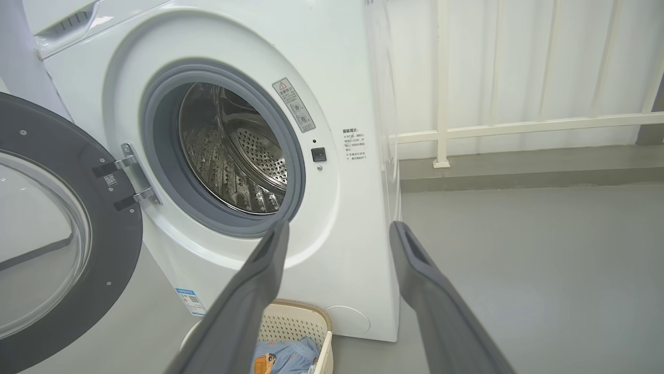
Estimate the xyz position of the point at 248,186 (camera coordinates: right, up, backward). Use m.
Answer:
(-0.261, 0.062, -0.820)

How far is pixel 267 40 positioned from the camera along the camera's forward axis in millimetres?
326

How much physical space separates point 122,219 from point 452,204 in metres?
1.067

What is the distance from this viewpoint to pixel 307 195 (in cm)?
44.6

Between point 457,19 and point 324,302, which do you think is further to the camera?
point 457,19

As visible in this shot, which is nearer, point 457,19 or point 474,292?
point 474,292

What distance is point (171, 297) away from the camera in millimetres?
868

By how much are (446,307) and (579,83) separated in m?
1.351

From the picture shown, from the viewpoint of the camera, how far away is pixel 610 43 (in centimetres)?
82.9

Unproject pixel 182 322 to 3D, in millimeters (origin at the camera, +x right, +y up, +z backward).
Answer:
(-440, -349, -755)

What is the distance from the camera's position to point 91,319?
0.471m

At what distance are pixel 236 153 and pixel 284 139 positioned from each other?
20.40 inches

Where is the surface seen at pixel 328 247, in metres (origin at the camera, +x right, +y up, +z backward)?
(-0.004, -0.075, -0.466)

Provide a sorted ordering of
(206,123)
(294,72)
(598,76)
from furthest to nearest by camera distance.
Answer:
(598,76)
(206,123)
(294,72)

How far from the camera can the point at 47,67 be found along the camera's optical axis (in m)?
0.445

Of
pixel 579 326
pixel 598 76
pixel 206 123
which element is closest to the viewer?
pixel 579 326

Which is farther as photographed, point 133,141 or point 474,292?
point 474,292

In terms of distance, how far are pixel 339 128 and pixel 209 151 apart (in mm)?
545

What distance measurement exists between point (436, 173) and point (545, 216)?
430mm

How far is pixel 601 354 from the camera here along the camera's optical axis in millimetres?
471

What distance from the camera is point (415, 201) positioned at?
113.0cm

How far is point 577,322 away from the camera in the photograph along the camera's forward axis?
53.5 centimetres

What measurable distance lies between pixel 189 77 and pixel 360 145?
0.946 feet
